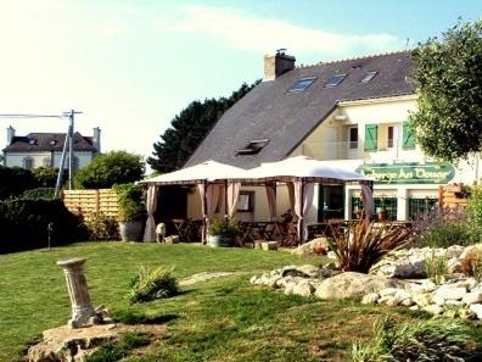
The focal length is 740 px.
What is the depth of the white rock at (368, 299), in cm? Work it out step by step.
Edges: (361, 299), (379, 297)
Actual size ≈ 19.8 cm
Size in the image = sqrt((379 - 361)^2 + (299 - 297)^2) = 18 px
Depth = focal length * actual size / size in the image = 740 * 19.8 / 18 = 814.0 cm
